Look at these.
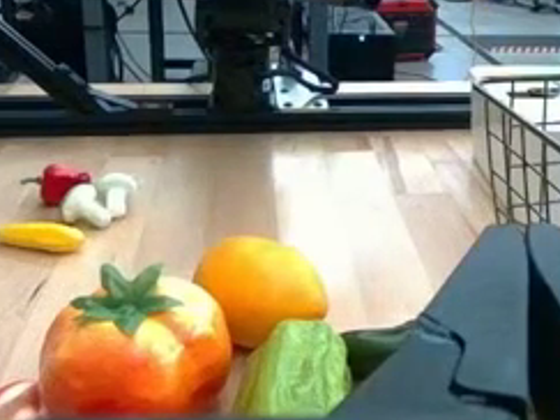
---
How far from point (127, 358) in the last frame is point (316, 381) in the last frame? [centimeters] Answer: 8.6 centimeters
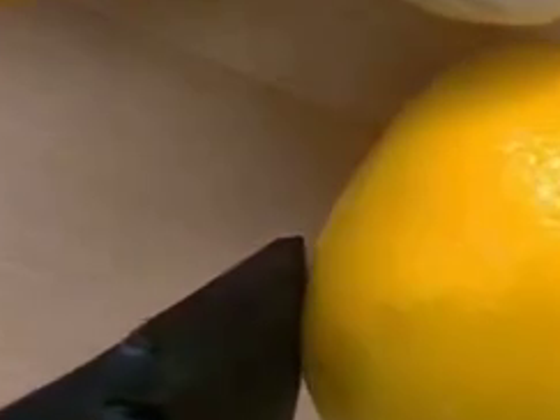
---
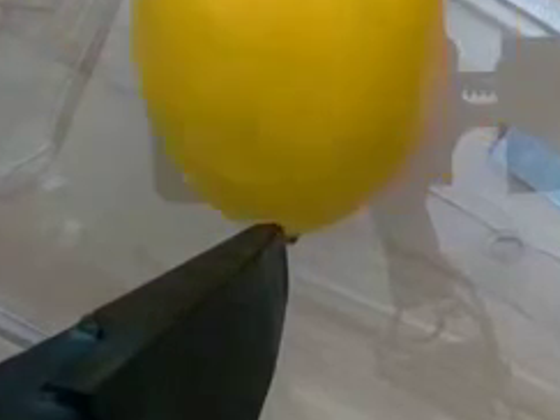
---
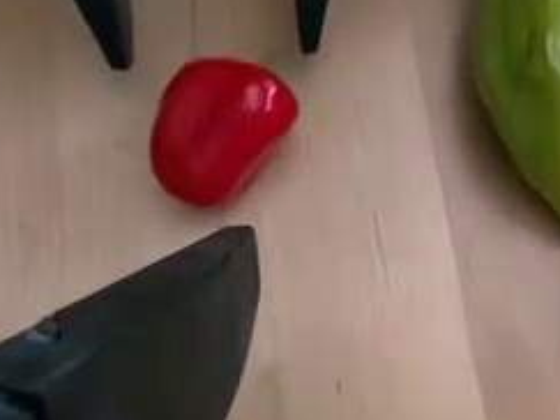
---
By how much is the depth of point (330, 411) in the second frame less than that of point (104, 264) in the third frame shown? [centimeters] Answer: 8.6 centimeters
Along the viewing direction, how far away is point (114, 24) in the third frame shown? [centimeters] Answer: 16.3 centimeters
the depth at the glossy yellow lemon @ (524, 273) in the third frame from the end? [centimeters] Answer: 7.6 centimeters
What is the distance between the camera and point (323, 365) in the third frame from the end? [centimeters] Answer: 8.9 centimeters
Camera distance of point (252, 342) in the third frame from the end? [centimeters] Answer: 7.4 centimeters
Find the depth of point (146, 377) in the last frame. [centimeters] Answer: 8.2 centimeters
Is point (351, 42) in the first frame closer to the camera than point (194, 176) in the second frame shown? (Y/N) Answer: N
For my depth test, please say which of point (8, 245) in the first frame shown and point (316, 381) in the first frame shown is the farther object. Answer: point (8, 245) in the first frame shown
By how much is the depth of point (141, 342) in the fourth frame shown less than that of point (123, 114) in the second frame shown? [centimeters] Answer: 4.3 centimeters
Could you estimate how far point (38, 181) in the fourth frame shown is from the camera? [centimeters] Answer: 20.2 centimeters
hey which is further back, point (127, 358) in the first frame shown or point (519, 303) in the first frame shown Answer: point (127, 358) in the first frame shown
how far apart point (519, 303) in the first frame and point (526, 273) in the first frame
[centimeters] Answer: 0.8 centimeters
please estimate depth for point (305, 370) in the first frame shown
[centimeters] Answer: 33.7 centimeters
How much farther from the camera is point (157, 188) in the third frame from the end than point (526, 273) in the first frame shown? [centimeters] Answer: 4.4 centimeters
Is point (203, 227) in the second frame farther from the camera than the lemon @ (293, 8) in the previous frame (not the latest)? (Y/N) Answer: Y
